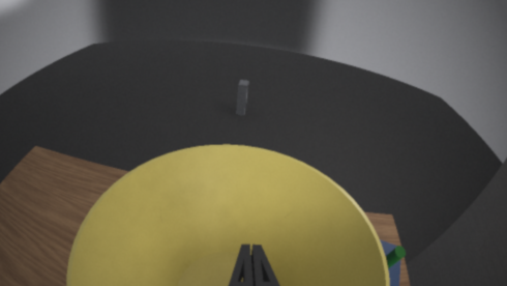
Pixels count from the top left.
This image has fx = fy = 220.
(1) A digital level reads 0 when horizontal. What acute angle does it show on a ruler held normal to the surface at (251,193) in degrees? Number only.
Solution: 26
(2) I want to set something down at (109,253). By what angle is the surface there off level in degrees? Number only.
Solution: 66
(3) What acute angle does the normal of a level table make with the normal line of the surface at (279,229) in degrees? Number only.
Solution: 60
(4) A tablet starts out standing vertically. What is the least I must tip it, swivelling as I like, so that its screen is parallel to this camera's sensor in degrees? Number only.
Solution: 37
